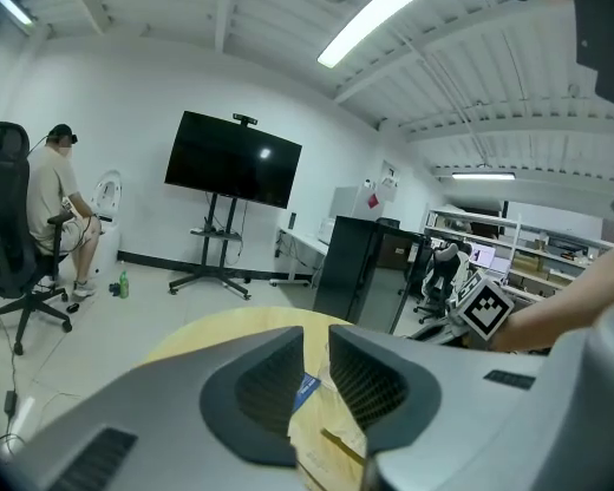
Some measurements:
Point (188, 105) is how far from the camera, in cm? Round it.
Roughly 195 centimetres from the viewpoint.
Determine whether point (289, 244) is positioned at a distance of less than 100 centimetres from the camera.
No.
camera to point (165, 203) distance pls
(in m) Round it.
Somewhere near 2.21 metres.
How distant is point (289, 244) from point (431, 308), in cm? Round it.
It's about 304 centimetres.
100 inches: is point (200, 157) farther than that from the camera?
No.
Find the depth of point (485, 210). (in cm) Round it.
Point (485, 210) sits about 450 centimetres away.
